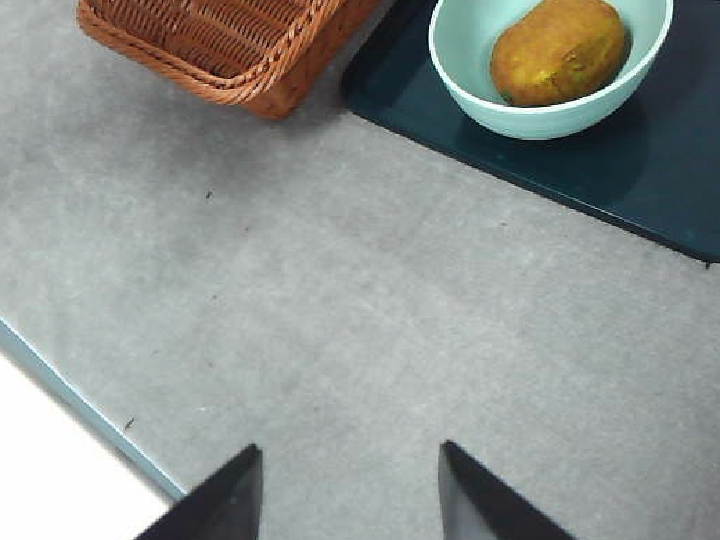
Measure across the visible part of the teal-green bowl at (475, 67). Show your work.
True span: about 10.5 cm
Opposite edges: (432, 62), (652, 62)
Span in the image = 652 - 432 = 220 px
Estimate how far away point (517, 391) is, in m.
0.32
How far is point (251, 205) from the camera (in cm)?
40.9
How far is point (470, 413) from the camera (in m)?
0.32
